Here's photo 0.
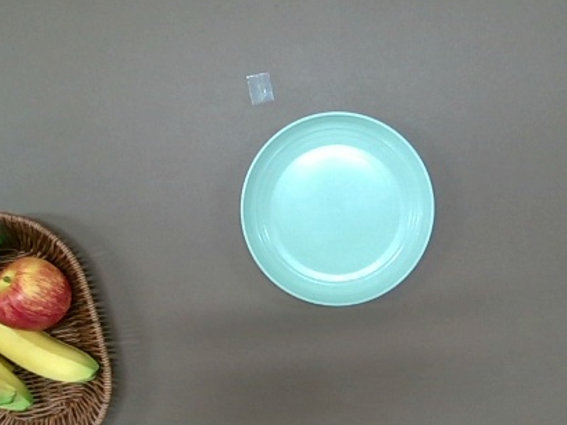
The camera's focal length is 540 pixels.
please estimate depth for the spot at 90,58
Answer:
It's about 57.9 centimetres away.
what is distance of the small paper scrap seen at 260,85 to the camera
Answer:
Depth: 56.9 centimetres.
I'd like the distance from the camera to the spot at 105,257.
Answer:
Close to 58.7 centimetres.
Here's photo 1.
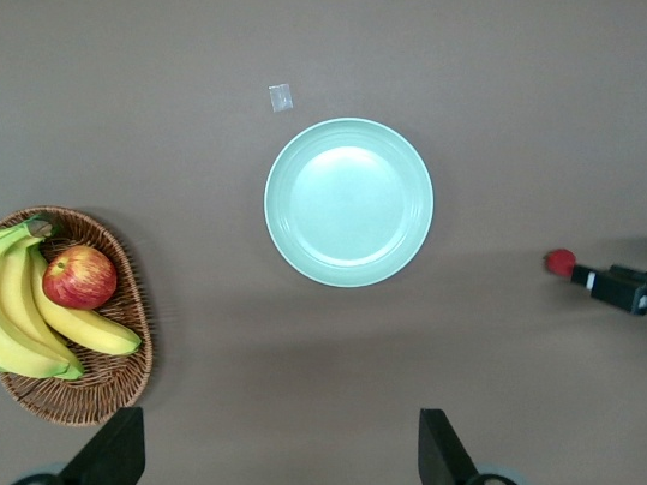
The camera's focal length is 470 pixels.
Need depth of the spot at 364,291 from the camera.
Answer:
Depth: 58.2 centimetres.
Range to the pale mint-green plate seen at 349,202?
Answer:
Approximately 56.4 centimetres.
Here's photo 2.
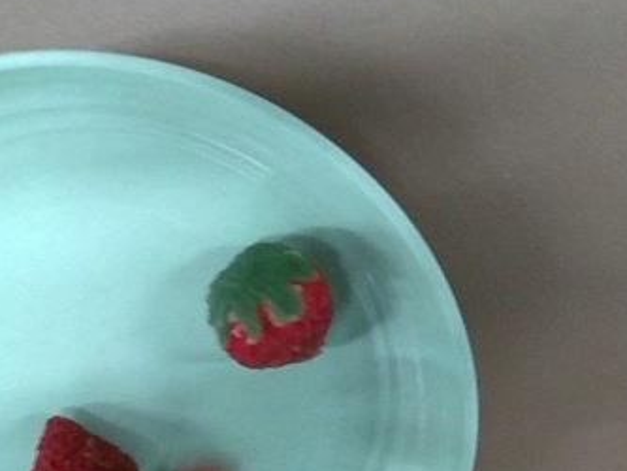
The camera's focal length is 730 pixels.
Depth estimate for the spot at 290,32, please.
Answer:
Around 18.3 centimetres.
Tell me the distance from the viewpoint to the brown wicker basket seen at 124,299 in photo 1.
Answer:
57.9 centimetres.
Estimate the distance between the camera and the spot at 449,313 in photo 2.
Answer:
Its depth is about 17.7 centimetres.
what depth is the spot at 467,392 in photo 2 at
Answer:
Estimated at 18.3 centimetres.
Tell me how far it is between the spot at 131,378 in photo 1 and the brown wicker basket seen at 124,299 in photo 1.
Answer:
~10.3 centimetres
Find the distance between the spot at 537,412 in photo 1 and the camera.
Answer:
It's about 59.8 centimetres away.
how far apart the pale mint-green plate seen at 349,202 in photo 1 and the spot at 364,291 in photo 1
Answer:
The distance is about 11.2 centimetres.
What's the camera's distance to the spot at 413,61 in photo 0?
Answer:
About 55.8 centimetres from the camera.
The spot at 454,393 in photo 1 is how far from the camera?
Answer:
About 59.7 centimetres.
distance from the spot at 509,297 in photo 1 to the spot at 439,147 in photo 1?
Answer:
It's about 20.5 centimetres.
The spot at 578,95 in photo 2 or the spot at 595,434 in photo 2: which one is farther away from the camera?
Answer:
That would be the spot at 595,434 in photo 2.
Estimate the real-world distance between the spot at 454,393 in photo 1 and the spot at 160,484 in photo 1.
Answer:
Around 41.1 centimetres.
